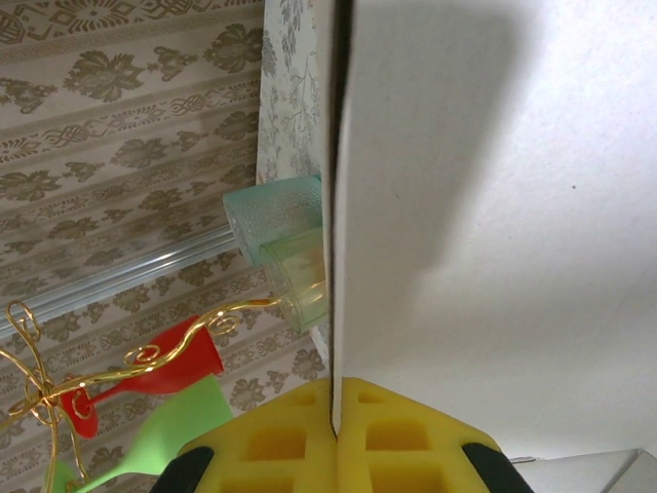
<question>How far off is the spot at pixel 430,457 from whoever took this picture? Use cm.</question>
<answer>About 6.0 cm</answer>
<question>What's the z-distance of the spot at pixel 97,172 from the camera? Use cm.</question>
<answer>About 51.5 cm</answer>
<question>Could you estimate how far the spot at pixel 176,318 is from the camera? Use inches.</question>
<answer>About 32.3 in</answer>
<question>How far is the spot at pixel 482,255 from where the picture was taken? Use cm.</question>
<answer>About 11.9 cm</answer>
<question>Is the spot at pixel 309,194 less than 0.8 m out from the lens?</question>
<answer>Yes</answer>
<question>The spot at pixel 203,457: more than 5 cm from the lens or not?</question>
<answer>Yes</answer>
